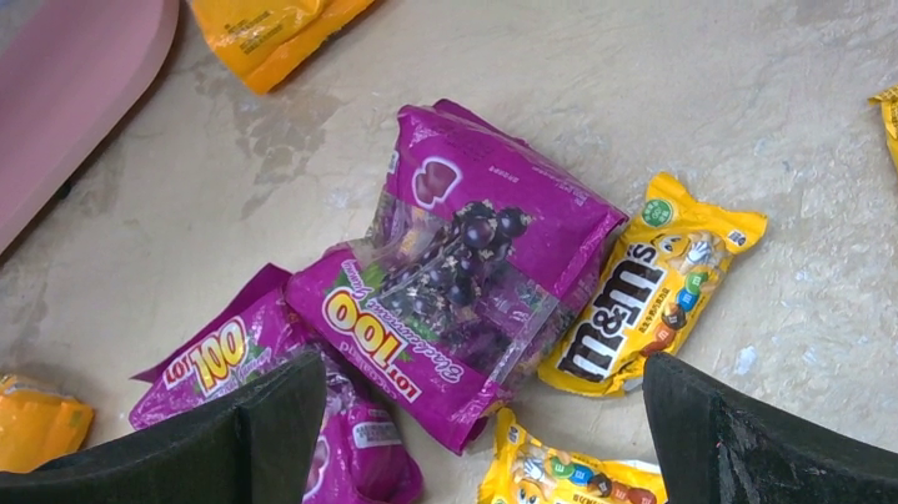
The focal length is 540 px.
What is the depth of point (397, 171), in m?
0.29
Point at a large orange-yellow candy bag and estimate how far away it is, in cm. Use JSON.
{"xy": [264, 34], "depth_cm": 37.7}
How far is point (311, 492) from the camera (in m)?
0.29
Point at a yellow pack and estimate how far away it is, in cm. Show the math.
Location: (680, 243)
Endpoints: (594, 394), (708, 205)
Size in the image = √((708 − 594)² + (394 − 205)²) = 221 px
Actual size ≈ 11.8 cm
Depth = focal length × actual size ÷ size in the image = 540 × 11.8 ÷ 221 = 28.8 cm
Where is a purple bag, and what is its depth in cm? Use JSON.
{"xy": [445, 300], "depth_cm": 24.8}
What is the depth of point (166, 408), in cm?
32.8
